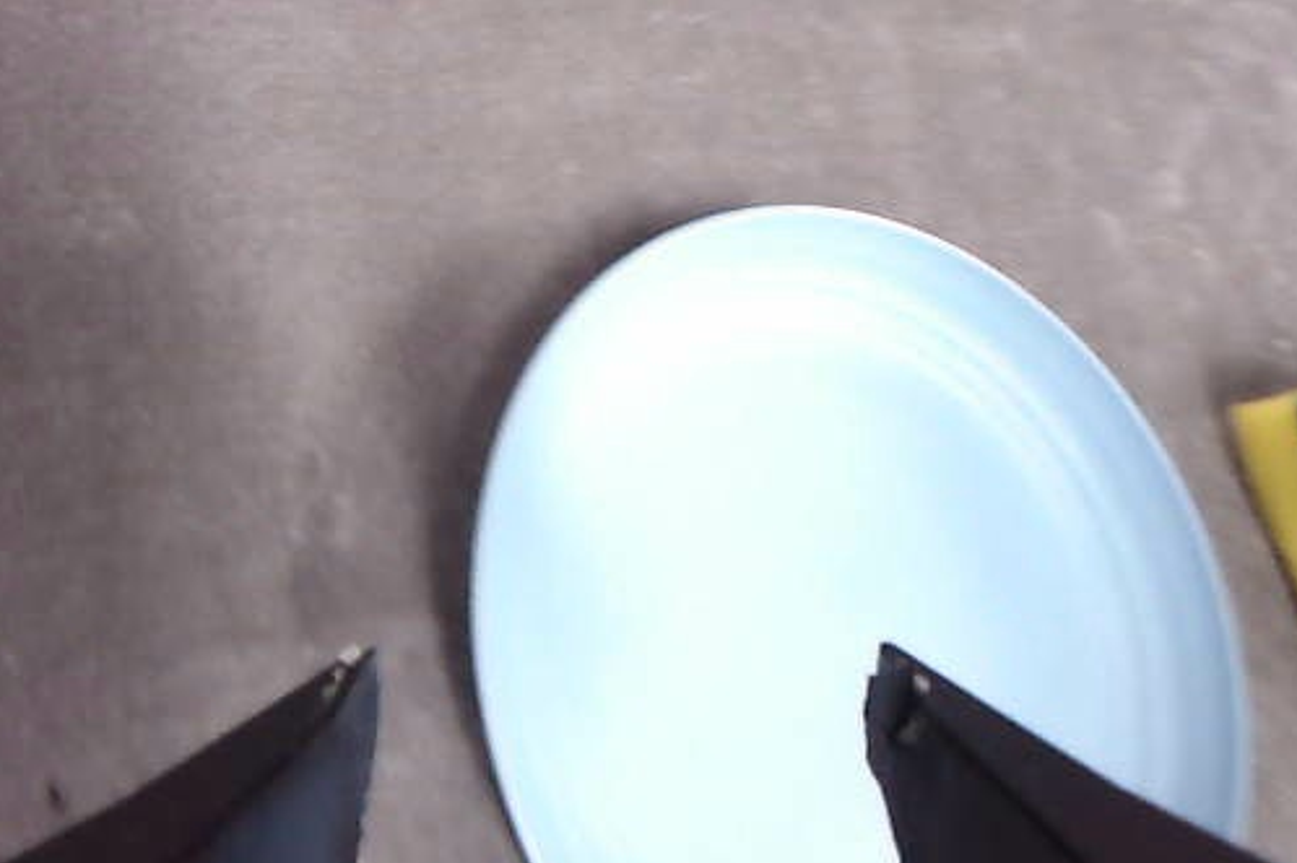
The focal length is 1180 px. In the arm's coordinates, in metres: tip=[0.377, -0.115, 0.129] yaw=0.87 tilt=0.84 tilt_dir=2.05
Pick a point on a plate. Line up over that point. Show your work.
Plate: pixel (840, 632)
Where the gripper would land: (391, 802)
Gap right in the image ~ 0.104 m
Gap up in the image ~ 0.042 m
Image right, in the arm's axes = (cos(yaw), sin(yaw)) = (cos(0.87), sin(0.87)) = (0.645, 0.764)
Image up, in the arm's axes = (-sin(yaw), cos(yaw)) = (-0.764, 0.645)
Move = gap right * image right + gap up * image up = 0.104 * (0.645, 0.764) + 0.042 * (-0.764, 0.645) = (0.035, 0.107) m
Goal = tip + move = (0.377, -0.115) + (0.035, 0.107) = (0.412, -0.008) m
Length of the move = sqrt(0.035**2 + 0.107**2) = 0.113 m
Lined up before the move (within 0.02 m)? 0.113 >= 0.02, so no
